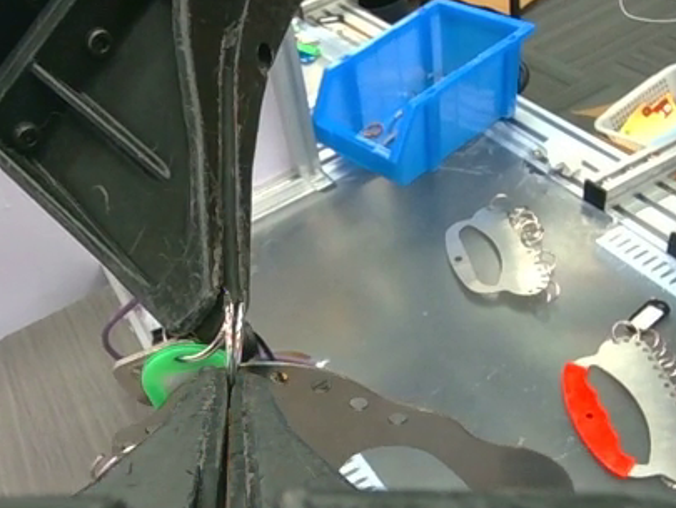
I need to know which is nearer the camera, the spot at x=473, y=234 or the spot at x=112, y=10. -> spot at x=112, y=10
distance from camera to the spot at x=426, y=403 in m? Roughly is fine. Number only. -> 0.67
Tell me how far it is between the spot at x=473, y=234 and the spot at x=112, y=10. (Unit: m) Roughly is fine. Number only. -> 0.68
quick check: the spot at x=593, y=371 or the spot at x=631, y=198 closer to cam? -> spot at x=593, y=371
